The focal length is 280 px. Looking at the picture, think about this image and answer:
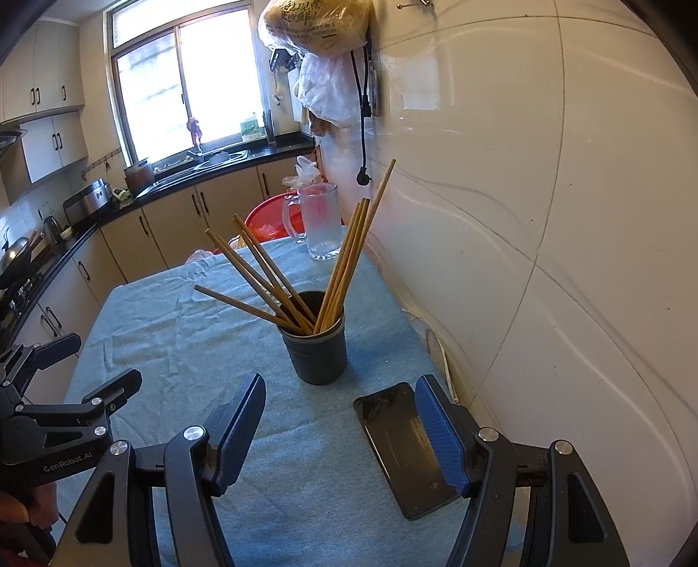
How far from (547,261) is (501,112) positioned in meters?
0.187

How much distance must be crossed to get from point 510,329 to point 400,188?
1.283ft

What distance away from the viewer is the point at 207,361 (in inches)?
15.25

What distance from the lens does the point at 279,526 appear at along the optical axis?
0.652 ft

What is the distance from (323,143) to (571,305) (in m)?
1.253

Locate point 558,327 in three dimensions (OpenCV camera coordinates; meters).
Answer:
(0.249, 0.046, 0.256)

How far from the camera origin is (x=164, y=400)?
32.6 cm

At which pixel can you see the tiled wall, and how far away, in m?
[502,151], 0.280 m

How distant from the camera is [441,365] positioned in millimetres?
539

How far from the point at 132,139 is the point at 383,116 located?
2.077 m

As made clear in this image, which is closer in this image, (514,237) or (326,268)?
(514,237)

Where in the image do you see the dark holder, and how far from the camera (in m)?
(317, 354), 0.309 m

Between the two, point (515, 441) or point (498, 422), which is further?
point (498, 422)

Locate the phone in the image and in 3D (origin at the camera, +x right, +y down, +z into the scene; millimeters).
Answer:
[402, 449], at (62, 183, 263)

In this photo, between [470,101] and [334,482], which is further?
[470,101]

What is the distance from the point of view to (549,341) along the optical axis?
274 millimetres

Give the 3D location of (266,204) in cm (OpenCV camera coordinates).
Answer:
(-31.1, -30.6, 99.4)

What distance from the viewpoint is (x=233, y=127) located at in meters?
1.684

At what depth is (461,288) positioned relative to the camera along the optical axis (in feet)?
1.521

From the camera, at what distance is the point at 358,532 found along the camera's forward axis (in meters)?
0.194
